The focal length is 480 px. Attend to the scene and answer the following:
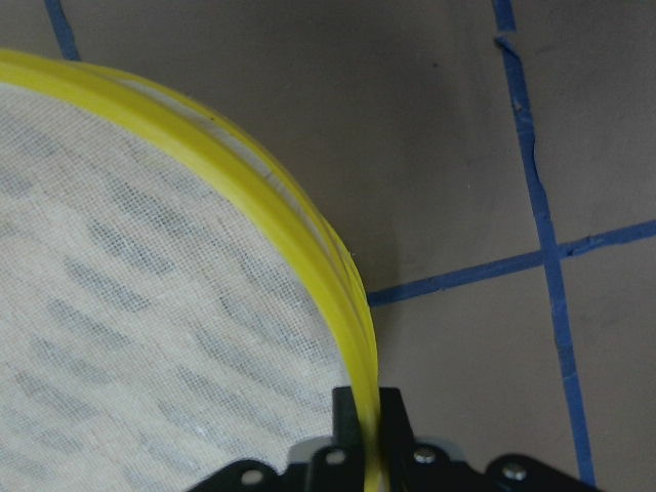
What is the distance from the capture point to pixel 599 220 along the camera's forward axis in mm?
289

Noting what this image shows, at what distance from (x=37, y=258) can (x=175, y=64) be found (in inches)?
6.18

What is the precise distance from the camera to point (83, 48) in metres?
0.269

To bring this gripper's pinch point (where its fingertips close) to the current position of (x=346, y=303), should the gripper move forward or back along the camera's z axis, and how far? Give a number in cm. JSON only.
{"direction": "back", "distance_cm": 2.7}

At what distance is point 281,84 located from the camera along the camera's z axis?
27.4cm

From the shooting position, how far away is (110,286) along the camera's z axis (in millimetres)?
160

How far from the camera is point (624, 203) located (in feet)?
0.942

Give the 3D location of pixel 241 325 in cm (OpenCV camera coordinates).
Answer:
(-3.0, 2.7, 16.3)

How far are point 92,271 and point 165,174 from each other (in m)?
0.043

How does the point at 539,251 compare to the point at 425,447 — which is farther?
the point at 539,251

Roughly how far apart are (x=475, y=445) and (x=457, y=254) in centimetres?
13.2

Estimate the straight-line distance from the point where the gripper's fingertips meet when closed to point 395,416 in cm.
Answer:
2.6

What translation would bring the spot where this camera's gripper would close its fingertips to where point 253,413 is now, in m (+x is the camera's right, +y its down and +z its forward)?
(-0.039, 0.003, 0.012)

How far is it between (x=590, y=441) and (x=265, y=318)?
274mm

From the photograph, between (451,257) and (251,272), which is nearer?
(251,272)

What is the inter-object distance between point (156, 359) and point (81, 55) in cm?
19.7

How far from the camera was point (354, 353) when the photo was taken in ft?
0.439

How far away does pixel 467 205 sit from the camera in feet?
0.944

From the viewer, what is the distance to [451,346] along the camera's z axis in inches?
12.03

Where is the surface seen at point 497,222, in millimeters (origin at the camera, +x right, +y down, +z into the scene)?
(102, -14, 290)

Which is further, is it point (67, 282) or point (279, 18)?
point (279, 18)

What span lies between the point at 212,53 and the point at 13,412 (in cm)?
20.2

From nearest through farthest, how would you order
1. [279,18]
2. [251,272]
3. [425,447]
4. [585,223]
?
[425,447] → [251,272] → [279,18] → [585,223]

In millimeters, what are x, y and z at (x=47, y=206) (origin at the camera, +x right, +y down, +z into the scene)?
(-90, -13, 152)

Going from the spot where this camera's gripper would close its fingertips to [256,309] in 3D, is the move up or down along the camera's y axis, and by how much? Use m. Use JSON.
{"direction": "up", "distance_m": 0.036}

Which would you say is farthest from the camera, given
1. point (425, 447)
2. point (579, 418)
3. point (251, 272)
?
point (579, 418)

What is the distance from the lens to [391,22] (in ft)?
0.878
